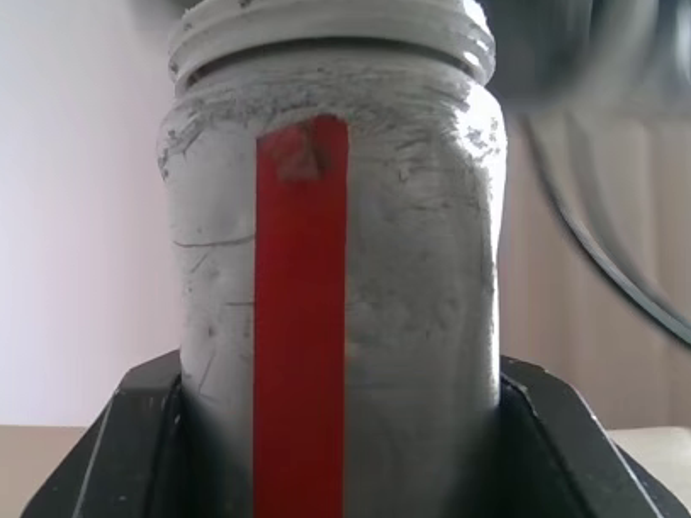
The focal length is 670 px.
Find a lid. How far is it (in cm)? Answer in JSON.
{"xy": [393, 5], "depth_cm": 6.7}
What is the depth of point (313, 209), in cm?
6.7
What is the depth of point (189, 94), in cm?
7.6
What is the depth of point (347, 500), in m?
0.07
